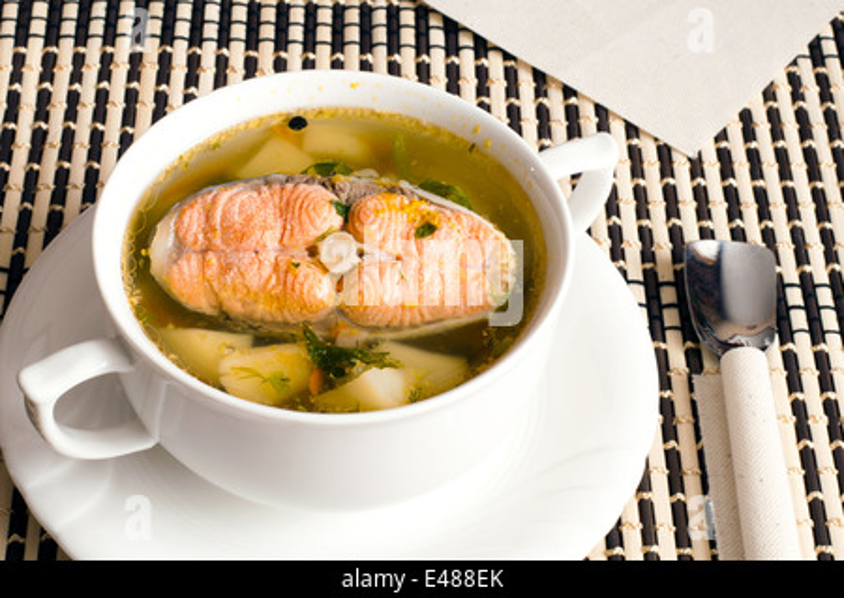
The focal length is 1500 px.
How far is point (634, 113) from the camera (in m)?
0.48
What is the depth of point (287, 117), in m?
0.40
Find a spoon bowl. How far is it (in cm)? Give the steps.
Position in the image: (732, 295)
Endpoints: (715, 240), (747, 345)
Size in the image = sqrt((747 - 715)^2 + (345 - 240)^2) = 110 px
Real size: about 3.1 cm
Depth = focal length * real size / size in the image = 1500 * 3.1 / 110 = 42.3 cm
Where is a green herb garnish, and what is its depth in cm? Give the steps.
Position in the image: (342, 357)
Endpoints: (306, 347), (398, 366)
Size in the image = sqrt((398 - 306)^2 + (366 - 347)^2) = 94 px
Real size: about 2.3 cm
Depth = focal length * real size / size in the image = 1500 * 2.3 / 94 = 36.7 cm
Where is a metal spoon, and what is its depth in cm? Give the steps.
Position in the image: (745, 383)
Endpoints: (723, 244), (775, 559)
Size in the image = sqrt((775 - 723)^2 + (559 - 244)^2) = 319 px
Real size: about 8.7 cm
Depth = focal length * real size / size in the image = 1500 * 8.7 / 319 = 40.9 cm
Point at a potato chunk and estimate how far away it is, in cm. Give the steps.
Position in the image: (368, 392)
Endpoints: (314, 403), (409, 383)
Size in the image = sqrt((409 - 314)^2 + (403 - 383)^2) = 97 px
Real size: about 2.3 cm
Depth = focal length * real size / size in the image = 1500 * 2.3 / 97 = 35.6 cm
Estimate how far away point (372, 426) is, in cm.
32.4
